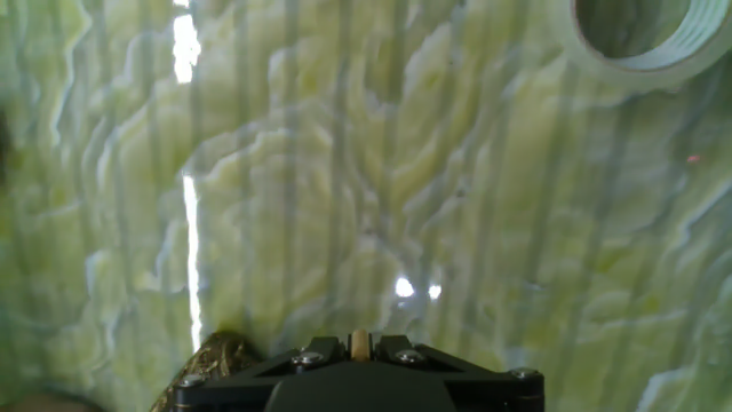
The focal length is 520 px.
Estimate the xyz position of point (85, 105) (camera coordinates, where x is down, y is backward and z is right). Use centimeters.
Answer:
(-8.1, -44.3, -24.2)

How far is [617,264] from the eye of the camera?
0.388 meters

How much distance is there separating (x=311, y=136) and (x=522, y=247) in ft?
0.608

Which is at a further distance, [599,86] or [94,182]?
[94,182]

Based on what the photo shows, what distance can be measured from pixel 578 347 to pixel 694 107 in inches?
7.93

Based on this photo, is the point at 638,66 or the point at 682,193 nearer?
the point at 638,66

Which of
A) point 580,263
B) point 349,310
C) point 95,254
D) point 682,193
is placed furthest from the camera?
point 95,254

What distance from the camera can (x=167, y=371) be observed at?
0.533m

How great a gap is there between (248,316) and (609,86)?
1.172ft

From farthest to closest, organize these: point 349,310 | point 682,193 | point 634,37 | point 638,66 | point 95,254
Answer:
point 95,254 > point 349,310 > point 682,193 > point 634,37 > point 638,66

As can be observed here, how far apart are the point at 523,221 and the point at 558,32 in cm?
14.9

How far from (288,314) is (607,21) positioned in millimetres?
345

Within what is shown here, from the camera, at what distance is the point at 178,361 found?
524 mm

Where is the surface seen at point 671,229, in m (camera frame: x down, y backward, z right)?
(0.020, -0.370, 0.215)

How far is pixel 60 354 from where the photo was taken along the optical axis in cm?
55.9

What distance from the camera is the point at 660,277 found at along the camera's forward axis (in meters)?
0.384

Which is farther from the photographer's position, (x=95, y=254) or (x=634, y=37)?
(x=95, y=254)

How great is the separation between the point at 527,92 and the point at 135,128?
0.319m

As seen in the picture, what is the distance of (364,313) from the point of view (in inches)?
17.90

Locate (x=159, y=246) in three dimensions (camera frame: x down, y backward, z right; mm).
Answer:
(42, -479, -194)

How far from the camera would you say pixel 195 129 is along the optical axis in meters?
0.427

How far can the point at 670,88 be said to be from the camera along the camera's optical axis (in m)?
0.340

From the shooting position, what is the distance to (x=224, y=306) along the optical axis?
0.486m
